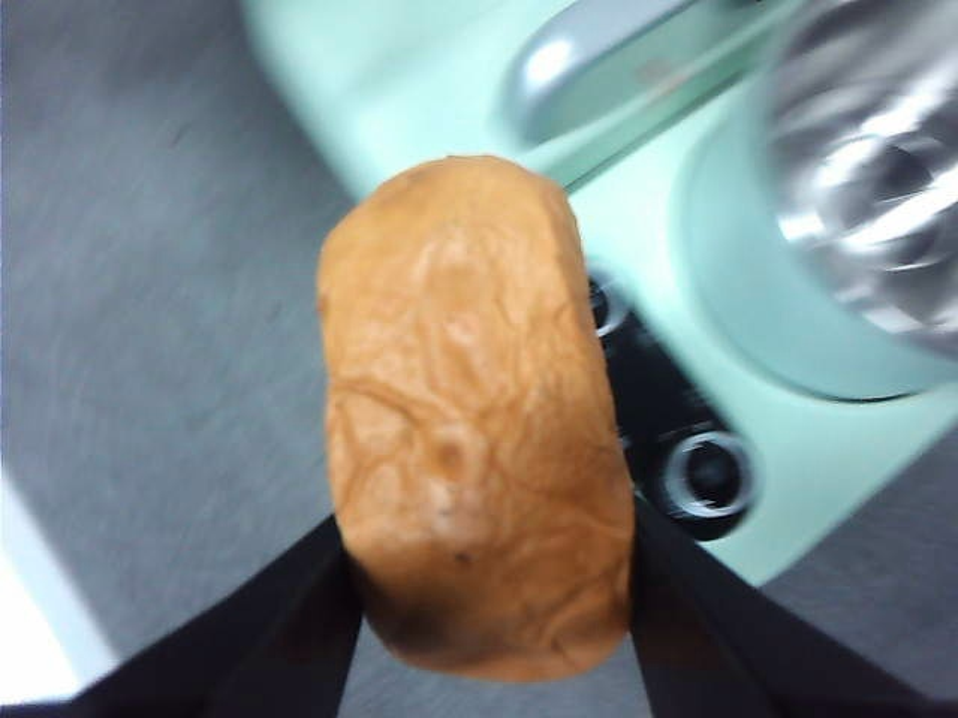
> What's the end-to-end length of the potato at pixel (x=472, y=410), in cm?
8.6 centimeters.
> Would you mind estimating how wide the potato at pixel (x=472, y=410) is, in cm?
4.6 centimeters.
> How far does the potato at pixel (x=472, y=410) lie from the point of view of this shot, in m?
0.100 meters.
